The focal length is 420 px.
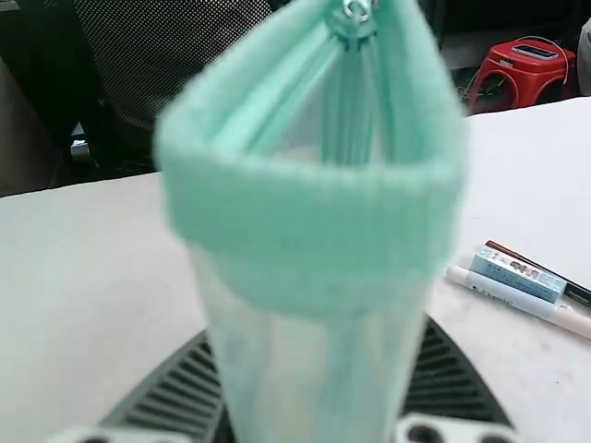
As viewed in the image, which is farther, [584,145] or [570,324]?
[584,145]

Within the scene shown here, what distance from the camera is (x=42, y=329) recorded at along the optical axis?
0.284 m

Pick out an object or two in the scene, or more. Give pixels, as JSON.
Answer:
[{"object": "pouch", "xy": [314, 232]}]

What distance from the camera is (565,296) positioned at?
268 millimetres

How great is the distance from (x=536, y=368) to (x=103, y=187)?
37.7 cm

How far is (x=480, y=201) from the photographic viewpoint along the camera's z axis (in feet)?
1.112

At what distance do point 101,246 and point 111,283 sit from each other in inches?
1.78

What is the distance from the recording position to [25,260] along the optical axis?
337mm

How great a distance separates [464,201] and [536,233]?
0.054 m

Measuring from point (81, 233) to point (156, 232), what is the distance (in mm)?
66

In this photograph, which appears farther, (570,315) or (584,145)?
(584,145)

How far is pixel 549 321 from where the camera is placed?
25.5 cm

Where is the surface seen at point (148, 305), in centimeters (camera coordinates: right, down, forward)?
(-10.3, 6.0, 29.2)

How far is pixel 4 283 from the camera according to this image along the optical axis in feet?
1.051

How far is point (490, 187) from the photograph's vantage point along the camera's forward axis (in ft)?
1.148

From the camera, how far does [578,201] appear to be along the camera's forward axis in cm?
32.7

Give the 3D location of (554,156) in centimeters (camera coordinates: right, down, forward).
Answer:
(23.0, -5.6, 37.1)

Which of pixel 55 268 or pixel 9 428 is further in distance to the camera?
pixel 55 268
